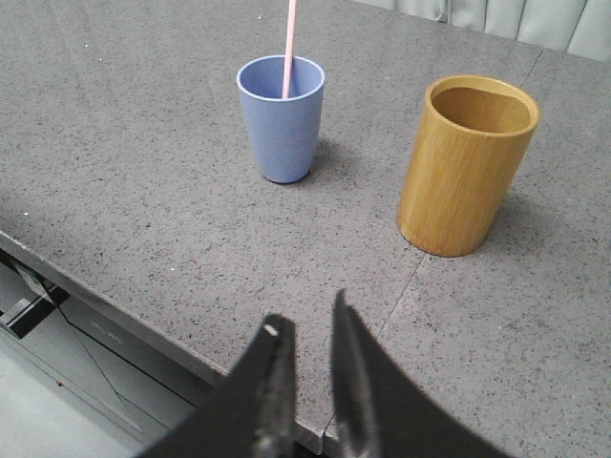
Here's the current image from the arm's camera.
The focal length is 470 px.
Relative to the camera, the surface at (180, 185) sits at a depth of 0.48 m.
Relative to the camera, the surface at (511, 158) sits at a depth of 0.34 m.
Relative to the camera, the surface at (522, 184) sits at a depth of 0.48 m.
Relative to the camera, the surface at (593, 176) sits at a depth of 0.49 m.
Relative to the camera, the surface at (162, 44) sits at a depth of 0.69 m.
Relative to the camera, the surface at (115, 269) sits at a depth of 0.40 m.
